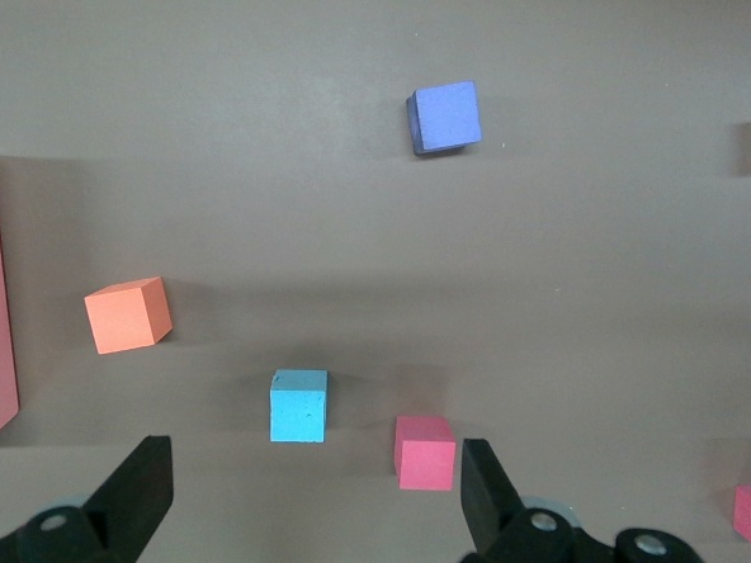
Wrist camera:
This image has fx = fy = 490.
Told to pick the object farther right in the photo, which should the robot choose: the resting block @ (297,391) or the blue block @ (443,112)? the blue block
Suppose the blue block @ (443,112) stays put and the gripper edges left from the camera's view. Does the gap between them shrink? no
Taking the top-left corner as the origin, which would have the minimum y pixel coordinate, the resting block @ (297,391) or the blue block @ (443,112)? the blue block
